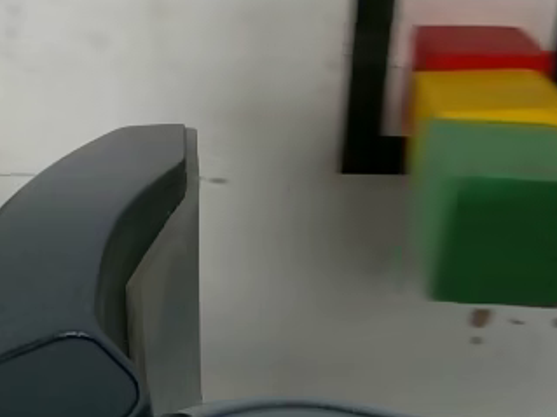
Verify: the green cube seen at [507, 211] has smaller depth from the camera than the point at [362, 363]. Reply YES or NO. YES
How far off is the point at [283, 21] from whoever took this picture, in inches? approx. 10.8 inches
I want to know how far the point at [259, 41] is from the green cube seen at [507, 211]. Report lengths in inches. approx. 5.2 inches
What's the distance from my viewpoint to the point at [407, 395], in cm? approx. 37.2 centimetres
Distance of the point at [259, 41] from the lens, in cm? approx. 27.8 centimetres
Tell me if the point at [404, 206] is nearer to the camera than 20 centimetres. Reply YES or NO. NO
